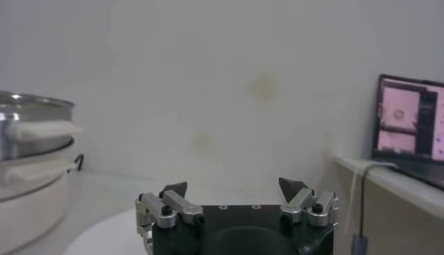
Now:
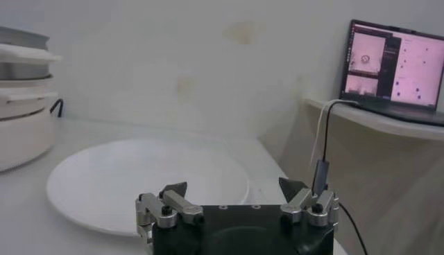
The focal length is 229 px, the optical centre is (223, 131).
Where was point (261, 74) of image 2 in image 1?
[285, 130]
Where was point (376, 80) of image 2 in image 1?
[413, 137]
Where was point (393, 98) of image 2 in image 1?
[434, 157]
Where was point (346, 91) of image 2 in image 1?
[379, 149]
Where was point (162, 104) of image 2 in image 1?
[182, 160]
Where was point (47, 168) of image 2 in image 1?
[56, 245]
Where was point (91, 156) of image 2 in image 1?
[103, 232]
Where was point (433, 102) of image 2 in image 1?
out of view
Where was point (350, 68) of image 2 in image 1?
[382, 124]
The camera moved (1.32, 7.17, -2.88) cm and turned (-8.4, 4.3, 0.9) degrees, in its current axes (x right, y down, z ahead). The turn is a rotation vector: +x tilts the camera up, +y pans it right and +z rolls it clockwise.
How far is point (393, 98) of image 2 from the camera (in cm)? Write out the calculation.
Match in image 1: (434, 157)
Lens distortion: small
Corrected for the turn = (434, 157) rotated by (8.4, -4.3, -0.9) degrees = (403, 120)
Parallax in y = 120 − 98 = 22 px
Pixels from centre = 120 − 131 = -11 px
Depth = (focal length × move down − pixels from centre × move ahead) ÷ parallax = (229 × 7.17 − (-11) × (-2.88)) ÷ 22 = (1641.93 − 31.68) ÷ 22 = 1610.25 ÷ 22 = 73.2 cm
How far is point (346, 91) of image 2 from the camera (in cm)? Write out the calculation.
Match in image 1: (379, 149)
Lens distortion: small
Corrected for the turn = (379, 149) rotated by (8.4, -4.3, -0.9) degrees = (355, 113)
Parallax in y = 113 − 91 = 22 px
Pixels from centre = 113 − 131 = -18 px
Depth = (focal length × move down − pixels from centre × move ahead) ÷ parallax = (229 × 7.17 − (-18) × (-2.88)) ÷ 22 = (1641.93 − 51.84) ÷ 22 = 1590.09 ÷ 22 = 72.3 cm
